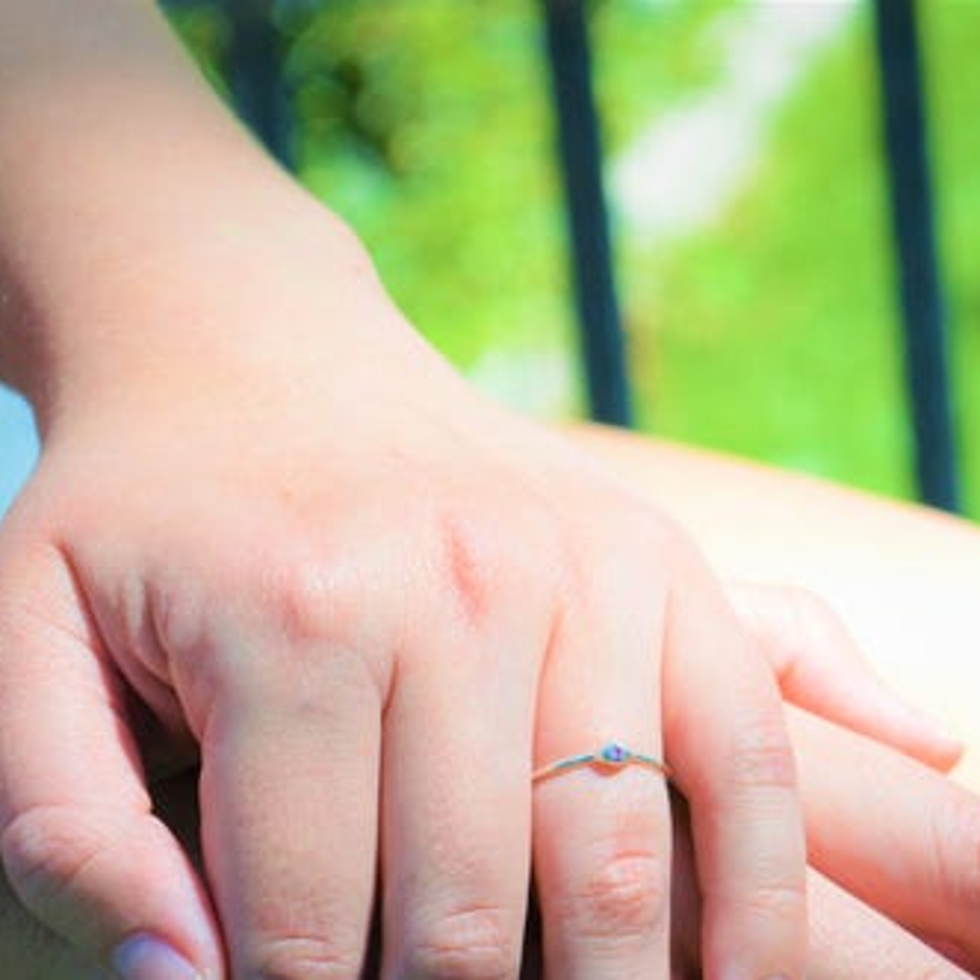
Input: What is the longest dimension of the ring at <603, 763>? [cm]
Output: 1.8
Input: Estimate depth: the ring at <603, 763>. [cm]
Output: 55.1
